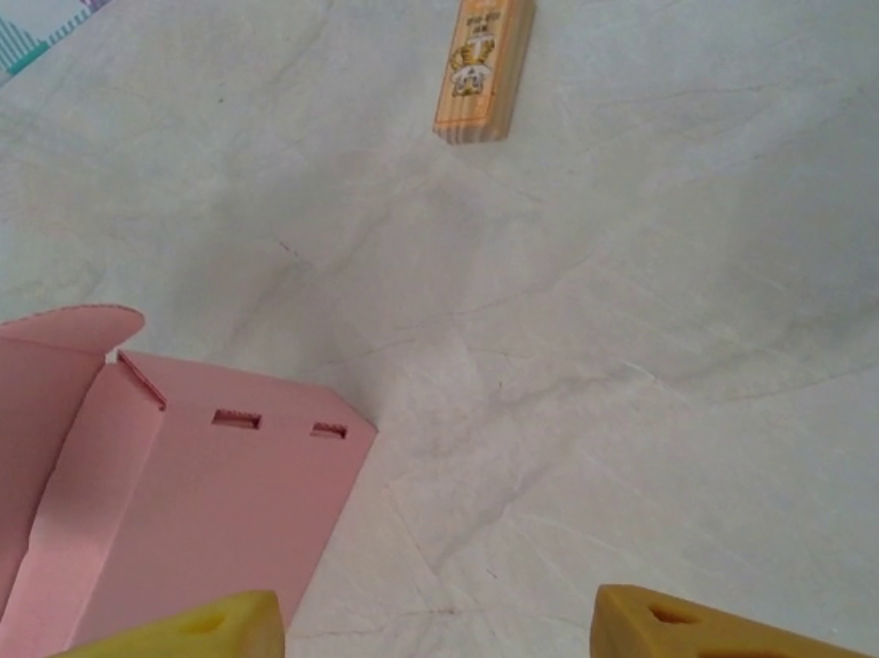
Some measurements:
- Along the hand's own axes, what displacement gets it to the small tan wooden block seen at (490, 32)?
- 2.4 centimetres right, 8.9 centimetres up and 22.1 centimetres forward.
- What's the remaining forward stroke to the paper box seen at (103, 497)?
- ~9.8 centimetres.
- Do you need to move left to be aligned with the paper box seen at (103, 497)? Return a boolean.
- True
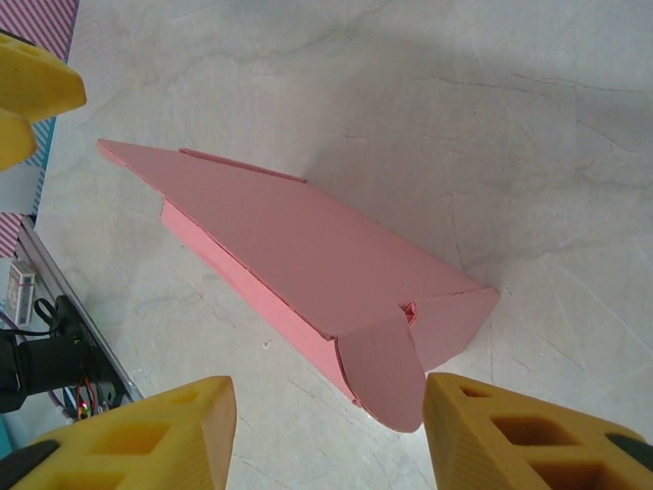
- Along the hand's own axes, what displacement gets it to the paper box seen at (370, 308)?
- 1.3 centimetres right, 0.3 centimetres up and 3.1 centimetres forward.
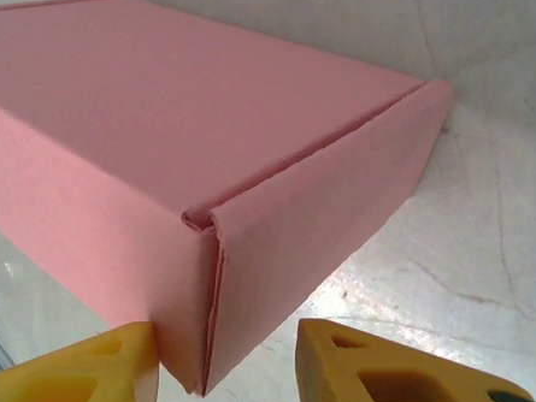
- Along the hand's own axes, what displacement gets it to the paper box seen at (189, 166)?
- 0.7 centimetres left, 3.4 centimetres up and 1.1 centimetres forward.
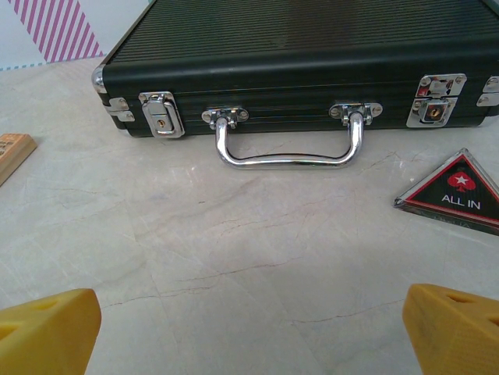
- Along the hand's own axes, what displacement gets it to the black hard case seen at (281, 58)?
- 2.1 centimetres right, 6.0 centimetres up and 15.1 centimetres forward.
